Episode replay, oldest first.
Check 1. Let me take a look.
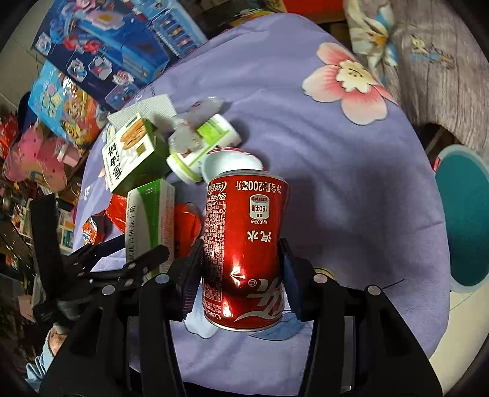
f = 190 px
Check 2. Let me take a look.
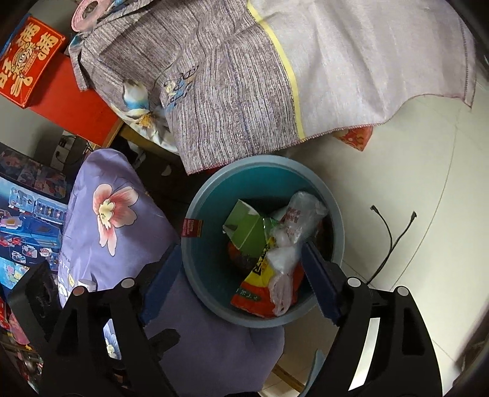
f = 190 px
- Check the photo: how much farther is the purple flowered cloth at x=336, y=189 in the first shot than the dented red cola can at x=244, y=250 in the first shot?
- 0.071 metres
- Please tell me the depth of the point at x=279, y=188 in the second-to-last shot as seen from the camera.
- 0.105 metres
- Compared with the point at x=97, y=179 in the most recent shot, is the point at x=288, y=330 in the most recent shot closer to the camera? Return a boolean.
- false
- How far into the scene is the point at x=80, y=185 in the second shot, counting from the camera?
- 0.418 metres
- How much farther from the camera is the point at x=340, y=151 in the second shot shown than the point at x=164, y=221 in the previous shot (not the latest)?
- 0.413 metres
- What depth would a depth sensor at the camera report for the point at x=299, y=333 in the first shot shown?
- 0.132 metres
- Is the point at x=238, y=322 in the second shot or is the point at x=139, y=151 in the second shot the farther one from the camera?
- the point at x=139, y=151 in the second shot
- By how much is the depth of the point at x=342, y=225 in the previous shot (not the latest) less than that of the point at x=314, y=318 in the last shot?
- 0.351 metres
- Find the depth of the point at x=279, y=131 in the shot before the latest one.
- 0.218 metres
